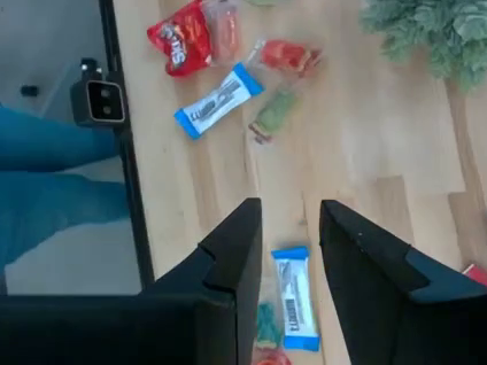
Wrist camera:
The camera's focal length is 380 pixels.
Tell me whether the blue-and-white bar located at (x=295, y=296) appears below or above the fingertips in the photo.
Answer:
below
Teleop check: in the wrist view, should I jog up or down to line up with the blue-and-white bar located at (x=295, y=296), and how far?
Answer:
down 18.3 centimeters
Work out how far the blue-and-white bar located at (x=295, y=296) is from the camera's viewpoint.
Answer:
approx. 34.0 centimeters
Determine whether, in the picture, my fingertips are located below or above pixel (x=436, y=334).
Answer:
above
